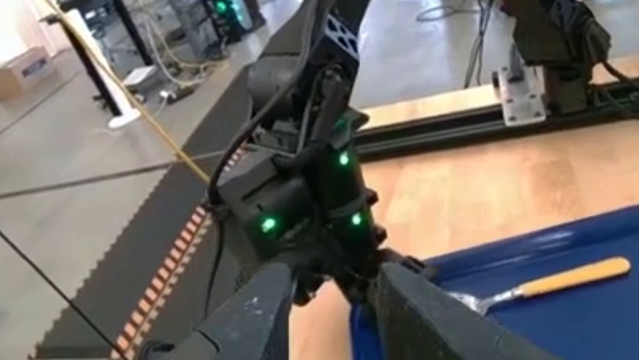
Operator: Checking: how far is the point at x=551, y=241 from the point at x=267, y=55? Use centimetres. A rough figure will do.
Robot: 34
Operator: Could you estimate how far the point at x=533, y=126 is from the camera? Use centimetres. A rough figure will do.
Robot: 72
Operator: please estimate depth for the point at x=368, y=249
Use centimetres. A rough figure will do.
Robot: 47
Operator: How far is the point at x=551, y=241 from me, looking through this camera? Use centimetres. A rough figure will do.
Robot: 53
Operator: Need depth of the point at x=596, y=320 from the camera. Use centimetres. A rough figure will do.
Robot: 46
